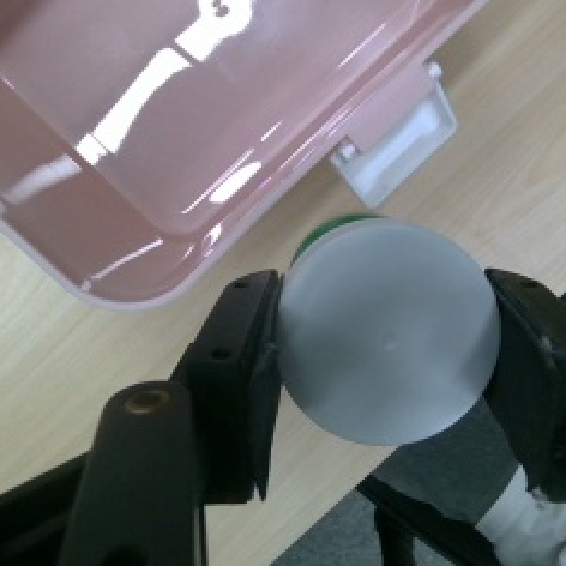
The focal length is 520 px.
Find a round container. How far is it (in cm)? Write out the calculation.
Pixel: (389, 317)
Edge pixels: (389, 219), (389, 444)
Size in pixels = 444 - 219 = 225 px
Physical size ~ 4.1 cm
Distance from the camera = focal length * physical size / size in pixels = 520 * 4.1 / 225 = 9.5 cm
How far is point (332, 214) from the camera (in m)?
0.29
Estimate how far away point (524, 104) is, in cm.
30.0
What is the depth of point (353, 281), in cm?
9.2
